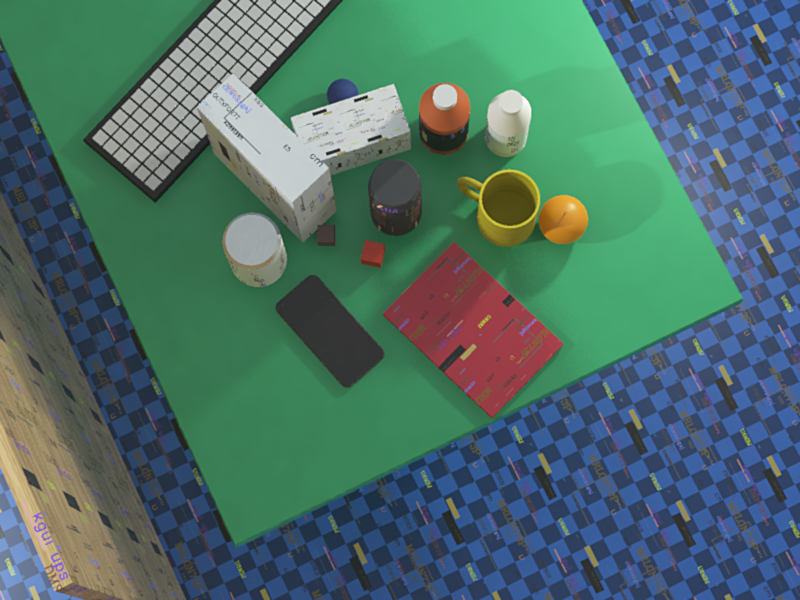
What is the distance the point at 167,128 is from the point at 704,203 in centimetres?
105.7

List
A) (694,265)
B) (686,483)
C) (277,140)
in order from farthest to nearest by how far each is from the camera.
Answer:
(686,483)
(694,265)
(277,140)

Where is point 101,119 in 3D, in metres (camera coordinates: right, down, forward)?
(-0.402, -0.243, 2.431)

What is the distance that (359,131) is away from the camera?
2.341 metres

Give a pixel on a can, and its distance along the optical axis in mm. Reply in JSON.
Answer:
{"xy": [255, 249], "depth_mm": 2276}

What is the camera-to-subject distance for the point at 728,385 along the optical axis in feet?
9.834

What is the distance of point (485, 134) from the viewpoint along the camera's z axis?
94.89 inches

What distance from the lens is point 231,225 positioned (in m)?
2.283

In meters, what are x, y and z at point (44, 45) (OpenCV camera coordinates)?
(-0.484, -0.346, 2.455)

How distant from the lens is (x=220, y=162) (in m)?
2.416

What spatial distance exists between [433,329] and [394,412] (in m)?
0.120

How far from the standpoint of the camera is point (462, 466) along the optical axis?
9.756 feet

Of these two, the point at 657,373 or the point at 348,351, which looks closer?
the point at 348,351

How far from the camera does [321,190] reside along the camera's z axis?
2258 millimetres

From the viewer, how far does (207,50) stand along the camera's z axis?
2432 millimetres

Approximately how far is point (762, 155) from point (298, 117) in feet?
3.452

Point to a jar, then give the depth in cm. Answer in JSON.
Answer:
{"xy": [395, 197], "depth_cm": 225.6}

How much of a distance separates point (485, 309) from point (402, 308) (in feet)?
0.356

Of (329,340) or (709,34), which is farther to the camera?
(709,34)
